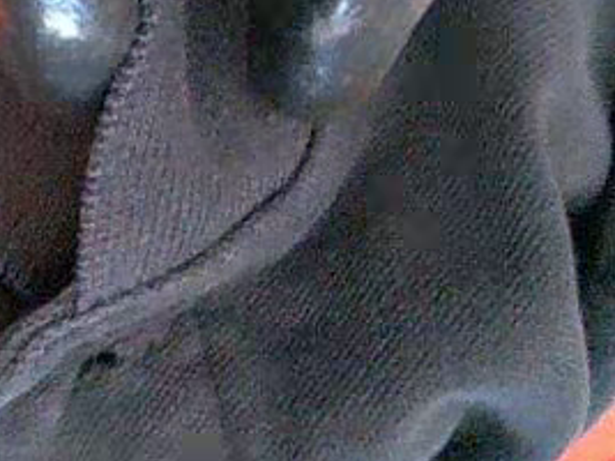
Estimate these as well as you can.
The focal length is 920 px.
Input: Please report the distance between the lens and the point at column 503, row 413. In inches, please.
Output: 4.8 inches
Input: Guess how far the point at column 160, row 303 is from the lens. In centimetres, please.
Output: 9.1 centimetres
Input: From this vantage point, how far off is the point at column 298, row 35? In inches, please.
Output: 3.2 inches
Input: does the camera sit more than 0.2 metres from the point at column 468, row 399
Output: nope
